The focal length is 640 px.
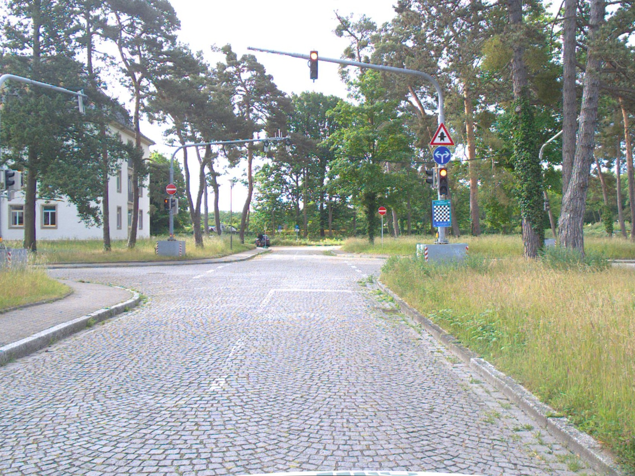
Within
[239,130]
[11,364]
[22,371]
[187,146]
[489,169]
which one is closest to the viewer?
[22,371]

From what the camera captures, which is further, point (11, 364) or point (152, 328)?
point (152, 328)

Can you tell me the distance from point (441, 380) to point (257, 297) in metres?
8.88

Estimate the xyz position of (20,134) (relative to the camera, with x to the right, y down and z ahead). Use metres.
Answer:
(-15.51, -5.14, 33.83)

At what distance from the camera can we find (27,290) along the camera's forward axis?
14.4m

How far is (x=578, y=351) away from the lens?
629cm

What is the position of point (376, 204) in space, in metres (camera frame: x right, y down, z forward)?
(4.68, -2.56, 51.26)

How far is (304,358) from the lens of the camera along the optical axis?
7.98m

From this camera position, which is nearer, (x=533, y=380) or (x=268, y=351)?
(x=533, y=380)

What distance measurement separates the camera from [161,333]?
10.3 m

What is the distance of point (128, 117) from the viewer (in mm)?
38534

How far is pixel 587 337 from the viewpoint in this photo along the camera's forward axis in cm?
638

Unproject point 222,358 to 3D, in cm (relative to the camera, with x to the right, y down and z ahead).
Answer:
(-116, 142, 793)

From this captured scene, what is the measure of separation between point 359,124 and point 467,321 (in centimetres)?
4168

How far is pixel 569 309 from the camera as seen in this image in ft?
22.7

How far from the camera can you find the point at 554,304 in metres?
6.66

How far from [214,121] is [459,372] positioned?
123 ft

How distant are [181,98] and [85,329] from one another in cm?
3152

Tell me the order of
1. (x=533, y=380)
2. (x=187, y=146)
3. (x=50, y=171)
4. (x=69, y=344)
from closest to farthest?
(x=533, y=380) → (x=69, y=344) → (x=50, y=171) → (x=187, y=146)

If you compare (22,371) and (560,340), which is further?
(22,371)

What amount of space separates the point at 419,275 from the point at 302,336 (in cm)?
738

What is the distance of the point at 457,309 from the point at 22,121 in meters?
29.4

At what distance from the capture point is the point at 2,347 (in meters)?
8.82
